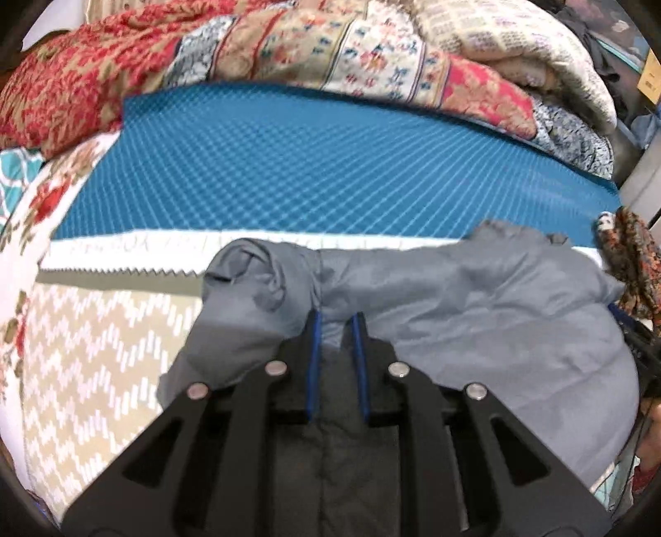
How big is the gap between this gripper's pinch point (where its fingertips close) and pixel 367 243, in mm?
94

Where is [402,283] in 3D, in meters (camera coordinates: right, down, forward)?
(0.033, 0.010, 0.119)

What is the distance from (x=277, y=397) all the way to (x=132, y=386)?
5.14 inches

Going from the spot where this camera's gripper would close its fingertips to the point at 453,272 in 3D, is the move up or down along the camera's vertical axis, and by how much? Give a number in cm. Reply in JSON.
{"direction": "up", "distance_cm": 2.9}

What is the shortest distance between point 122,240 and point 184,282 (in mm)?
96

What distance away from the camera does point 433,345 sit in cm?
11.9

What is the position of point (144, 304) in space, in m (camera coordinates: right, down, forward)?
(-0.139, 0.031, 0.149)

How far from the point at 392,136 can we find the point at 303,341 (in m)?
0.29

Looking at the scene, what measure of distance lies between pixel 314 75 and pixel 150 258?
34.1cm

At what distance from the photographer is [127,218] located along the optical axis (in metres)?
0.19

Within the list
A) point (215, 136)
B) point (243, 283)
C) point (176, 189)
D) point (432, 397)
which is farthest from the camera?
point (215, 136)

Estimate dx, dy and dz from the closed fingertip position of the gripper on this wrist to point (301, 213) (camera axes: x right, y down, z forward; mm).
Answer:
(-27, -76, 84)

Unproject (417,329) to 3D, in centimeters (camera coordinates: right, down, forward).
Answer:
(4.3, 3.4, 12.0)

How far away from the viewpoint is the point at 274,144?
0.26 metres

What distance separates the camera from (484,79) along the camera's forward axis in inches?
12.28

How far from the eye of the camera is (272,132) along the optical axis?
0.900 ft

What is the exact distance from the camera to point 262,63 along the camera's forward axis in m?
0.30

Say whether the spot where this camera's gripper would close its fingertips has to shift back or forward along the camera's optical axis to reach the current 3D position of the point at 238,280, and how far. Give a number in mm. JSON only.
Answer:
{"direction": "back", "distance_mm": 22}

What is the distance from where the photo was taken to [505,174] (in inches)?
11.58

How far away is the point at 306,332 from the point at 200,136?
0.962ft

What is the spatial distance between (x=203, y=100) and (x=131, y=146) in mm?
134

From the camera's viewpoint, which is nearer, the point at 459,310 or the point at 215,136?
the point at 459,310

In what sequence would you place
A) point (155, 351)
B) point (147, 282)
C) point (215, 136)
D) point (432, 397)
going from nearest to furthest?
point (432, 397), point (155, 351), point (147, 282), point (215, 136)

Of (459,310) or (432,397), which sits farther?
(459,310)

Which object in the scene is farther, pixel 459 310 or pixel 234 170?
pixel 234 170

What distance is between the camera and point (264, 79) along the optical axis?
12.63 inches

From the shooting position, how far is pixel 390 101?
331mm
